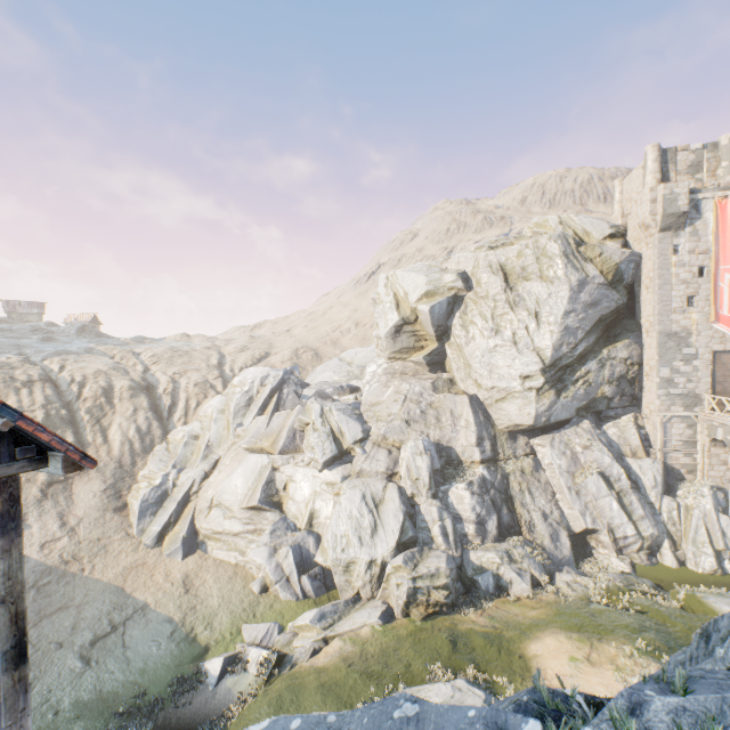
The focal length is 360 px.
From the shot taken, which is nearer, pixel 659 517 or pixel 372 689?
pixel 372 689

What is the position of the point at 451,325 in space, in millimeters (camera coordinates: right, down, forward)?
(7060, -3226, 29922)

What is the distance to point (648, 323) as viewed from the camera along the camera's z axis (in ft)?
82.3

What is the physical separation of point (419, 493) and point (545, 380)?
11448 millimetres

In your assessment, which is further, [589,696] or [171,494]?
[171,494]

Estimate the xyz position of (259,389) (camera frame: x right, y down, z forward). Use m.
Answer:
(-9.39, 2.18, 32.50)

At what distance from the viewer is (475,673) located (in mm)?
13945

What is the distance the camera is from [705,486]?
886 inches

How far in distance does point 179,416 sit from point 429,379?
24.2 metres

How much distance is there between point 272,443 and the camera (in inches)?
1118

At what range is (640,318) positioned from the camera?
85.8 feet

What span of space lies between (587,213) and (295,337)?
193 feet

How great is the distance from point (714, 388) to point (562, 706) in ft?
91.0

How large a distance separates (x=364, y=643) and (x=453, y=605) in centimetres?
485

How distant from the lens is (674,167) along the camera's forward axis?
2797 cm

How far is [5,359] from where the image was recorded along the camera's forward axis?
3838 cm

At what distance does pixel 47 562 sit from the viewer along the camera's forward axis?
2070cm

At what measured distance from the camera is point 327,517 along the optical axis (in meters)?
23.6

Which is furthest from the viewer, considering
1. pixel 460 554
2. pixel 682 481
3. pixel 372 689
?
pixel 682 481

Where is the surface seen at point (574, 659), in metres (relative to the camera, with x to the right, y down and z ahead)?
(7.87, 11.08, 13.72)

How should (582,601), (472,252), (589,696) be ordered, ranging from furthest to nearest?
(472,252) → (582,601) → (589,696)

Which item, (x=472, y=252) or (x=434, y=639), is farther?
(x=472, y=252)

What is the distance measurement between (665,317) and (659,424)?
7.04 m
